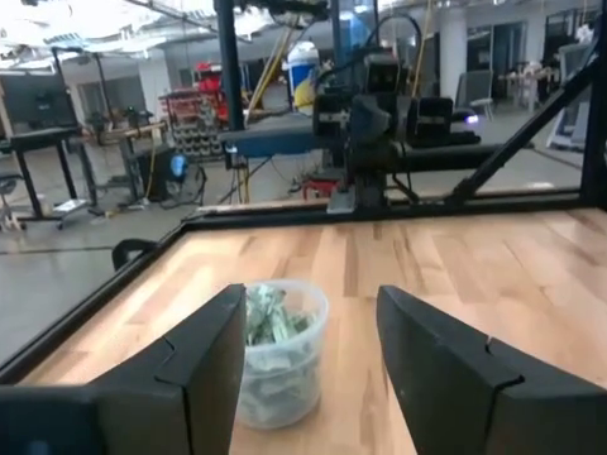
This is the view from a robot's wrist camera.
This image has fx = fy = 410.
Find the distance between pixel (x=469, y=77) and the camera. [metres] Reply in plain English.
Somewhere near 3.662 metres.
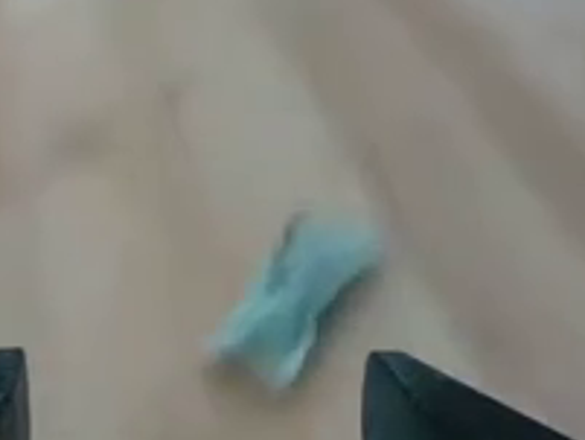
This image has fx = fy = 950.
Find the distance between pixel (x=7, y=386) and the camera. [metres] Reply in plain English.
Somewhere near 0.091 metres.
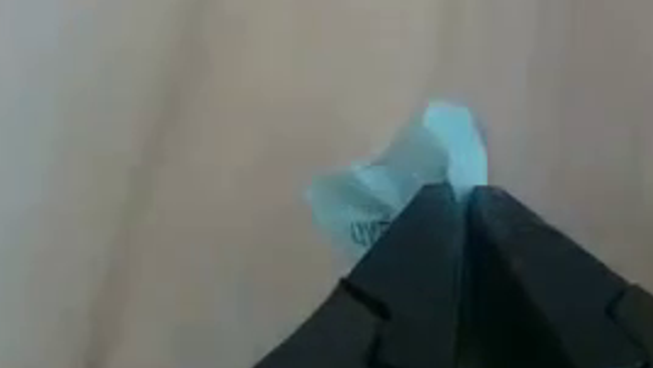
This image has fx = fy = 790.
Find the distance between pixel (x=230, y=181) and the camera. [metres] Reply in plain English.
Somewhere near 0.140 metres.
